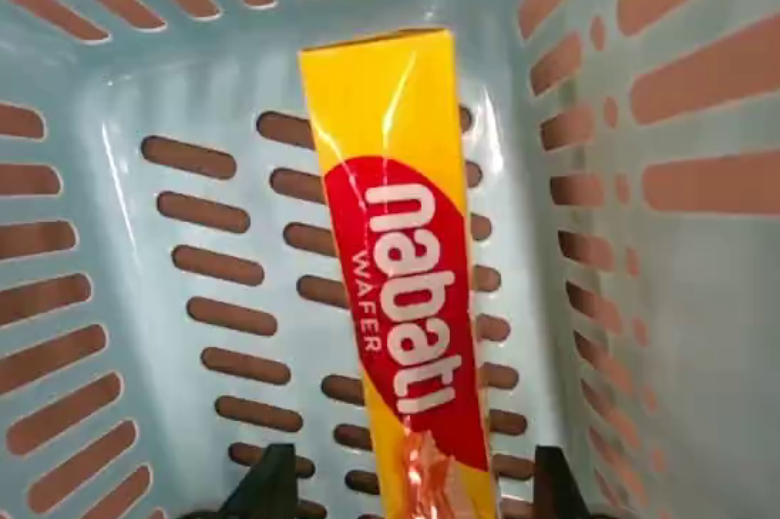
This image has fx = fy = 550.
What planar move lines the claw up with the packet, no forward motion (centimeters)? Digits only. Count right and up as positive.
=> -0.6, 9.8
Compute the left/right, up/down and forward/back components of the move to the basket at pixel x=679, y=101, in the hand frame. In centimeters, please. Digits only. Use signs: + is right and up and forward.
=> 5.4, 9.2, -3.8
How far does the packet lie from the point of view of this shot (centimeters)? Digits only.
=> 12.4
